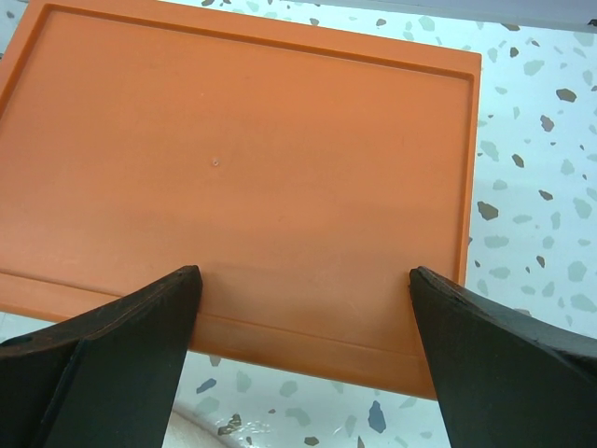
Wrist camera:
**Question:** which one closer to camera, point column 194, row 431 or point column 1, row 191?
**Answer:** point column 1, row 191

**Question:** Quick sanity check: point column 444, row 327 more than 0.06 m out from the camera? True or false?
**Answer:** true

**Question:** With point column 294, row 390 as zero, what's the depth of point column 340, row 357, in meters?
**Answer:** -0.131

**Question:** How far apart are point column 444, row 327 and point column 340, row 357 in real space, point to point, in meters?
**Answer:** 0.049

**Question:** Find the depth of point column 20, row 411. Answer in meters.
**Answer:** 0.062

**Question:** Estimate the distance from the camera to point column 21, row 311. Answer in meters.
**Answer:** 0.147

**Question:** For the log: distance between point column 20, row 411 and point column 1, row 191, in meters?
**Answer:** 0.140

